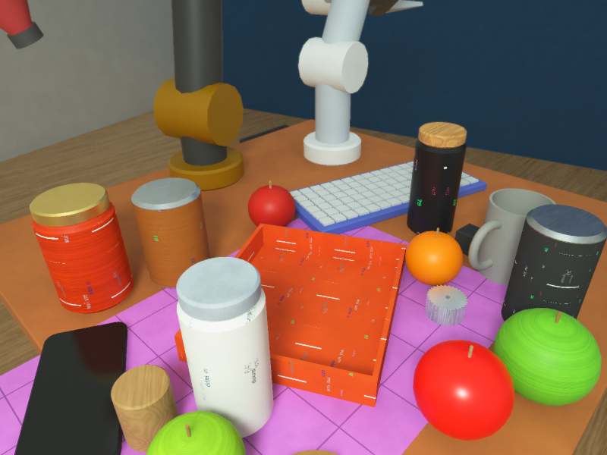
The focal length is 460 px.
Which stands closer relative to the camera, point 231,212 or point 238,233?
point 238,233

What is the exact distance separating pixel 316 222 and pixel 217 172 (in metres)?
0.207

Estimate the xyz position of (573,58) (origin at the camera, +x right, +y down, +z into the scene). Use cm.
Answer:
(138.0, -86.4, 235.6)

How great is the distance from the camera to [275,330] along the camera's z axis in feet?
1.528

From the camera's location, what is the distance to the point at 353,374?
379 mm

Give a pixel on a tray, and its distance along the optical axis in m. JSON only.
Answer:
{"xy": [325, 308], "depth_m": 0.493}

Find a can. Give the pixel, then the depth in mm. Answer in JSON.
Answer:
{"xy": [171, 227], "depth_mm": 487}

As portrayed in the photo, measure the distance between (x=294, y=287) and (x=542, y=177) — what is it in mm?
2338

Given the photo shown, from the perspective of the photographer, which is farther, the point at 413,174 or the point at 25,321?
the point at 413,174

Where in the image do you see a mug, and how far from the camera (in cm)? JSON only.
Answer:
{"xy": [502, 232], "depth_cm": 50.0}

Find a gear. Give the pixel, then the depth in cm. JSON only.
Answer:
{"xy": [445, 305], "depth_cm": 46.6}

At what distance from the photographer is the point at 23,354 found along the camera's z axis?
1418 millimetres

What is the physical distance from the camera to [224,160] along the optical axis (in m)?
0.771

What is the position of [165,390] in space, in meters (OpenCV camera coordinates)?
(-0.103, 0.121, 0.343)

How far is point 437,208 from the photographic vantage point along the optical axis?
0.587 meters

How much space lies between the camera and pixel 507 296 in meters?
0.459

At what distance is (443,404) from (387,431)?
6.1cm

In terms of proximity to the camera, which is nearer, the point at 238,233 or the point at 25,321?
the point at 25,321

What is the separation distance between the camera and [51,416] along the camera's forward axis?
376 mm

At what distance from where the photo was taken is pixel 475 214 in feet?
2.191

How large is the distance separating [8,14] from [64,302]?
0.939 feet
